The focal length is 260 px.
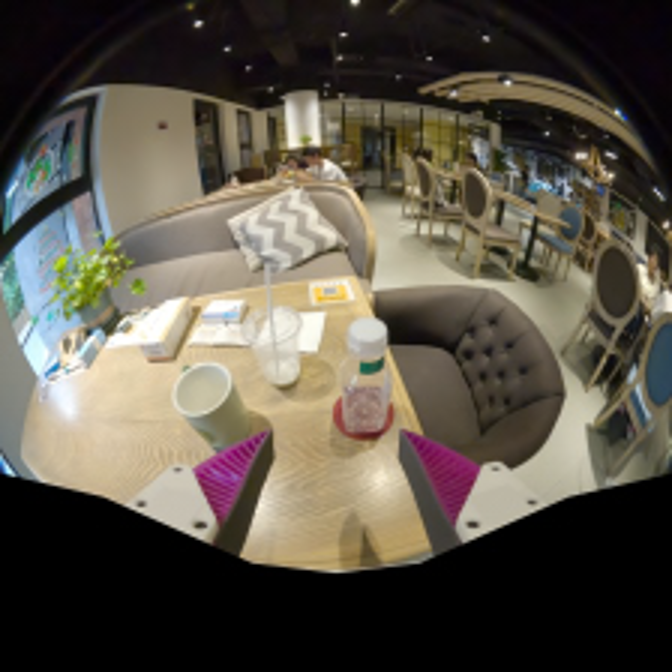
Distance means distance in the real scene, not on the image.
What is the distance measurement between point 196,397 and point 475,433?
0.649m

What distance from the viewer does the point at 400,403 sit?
37.7cm

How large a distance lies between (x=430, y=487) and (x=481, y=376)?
0.692 m

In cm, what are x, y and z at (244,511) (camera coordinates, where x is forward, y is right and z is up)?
(8.7, -3.9, -7.4)

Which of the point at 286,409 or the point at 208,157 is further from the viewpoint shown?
the point at 208,157

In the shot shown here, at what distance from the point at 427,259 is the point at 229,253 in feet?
6.105

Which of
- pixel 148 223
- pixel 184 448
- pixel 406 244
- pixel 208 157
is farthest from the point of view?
pixel 208 157

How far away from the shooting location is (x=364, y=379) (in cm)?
27.2

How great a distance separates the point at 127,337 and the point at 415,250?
2.639 m

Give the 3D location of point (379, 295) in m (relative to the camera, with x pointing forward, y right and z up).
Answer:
(0.791, 0.132, 0.121)

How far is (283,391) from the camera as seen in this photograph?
40.2cm

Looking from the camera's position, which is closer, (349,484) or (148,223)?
(349,484)

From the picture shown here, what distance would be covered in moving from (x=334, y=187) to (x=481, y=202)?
4.229ft

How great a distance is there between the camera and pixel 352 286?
0.639 m

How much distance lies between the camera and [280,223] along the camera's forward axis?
115.9cm

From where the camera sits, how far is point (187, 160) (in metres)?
2.286

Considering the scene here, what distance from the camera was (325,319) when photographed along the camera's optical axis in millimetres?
539

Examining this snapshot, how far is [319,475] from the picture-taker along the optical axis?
0.296 metres

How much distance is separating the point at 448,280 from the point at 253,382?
2.085 metres

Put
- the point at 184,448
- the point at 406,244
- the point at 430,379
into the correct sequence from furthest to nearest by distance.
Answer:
the point at 406,244 > the point at 430,379 > the point at 184,448

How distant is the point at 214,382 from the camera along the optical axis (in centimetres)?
32.6

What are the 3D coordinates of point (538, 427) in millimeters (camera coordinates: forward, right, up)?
(372, 397, -182)

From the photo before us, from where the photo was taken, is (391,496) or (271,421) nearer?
(391,496)
